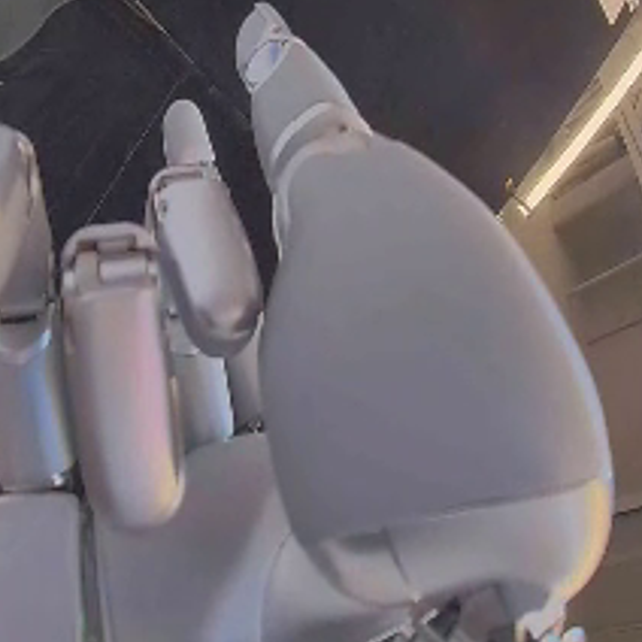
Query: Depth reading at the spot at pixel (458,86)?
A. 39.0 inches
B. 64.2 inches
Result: A
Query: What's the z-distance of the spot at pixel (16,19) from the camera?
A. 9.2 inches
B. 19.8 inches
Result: A
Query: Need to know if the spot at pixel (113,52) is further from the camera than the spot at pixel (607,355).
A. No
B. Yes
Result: A
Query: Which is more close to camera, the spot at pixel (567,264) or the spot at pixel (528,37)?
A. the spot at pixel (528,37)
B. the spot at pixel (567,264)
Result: A
